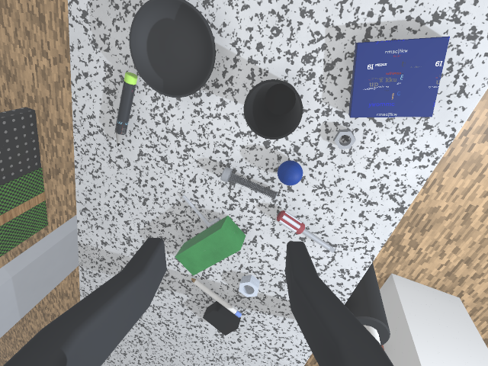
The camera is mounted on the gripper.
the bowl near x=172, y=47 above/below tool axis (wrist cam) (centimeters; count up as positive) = 13.6
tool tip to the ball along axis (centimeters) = 27.7
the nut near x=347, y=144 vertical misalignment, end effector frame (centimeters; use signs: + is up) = 0.2
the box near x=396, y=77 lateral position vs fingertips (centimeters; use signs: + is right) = 19.2
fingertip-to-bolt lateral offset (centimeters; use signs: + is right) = 0.3
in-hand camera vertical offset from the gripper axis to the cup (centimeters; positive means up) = 4.9
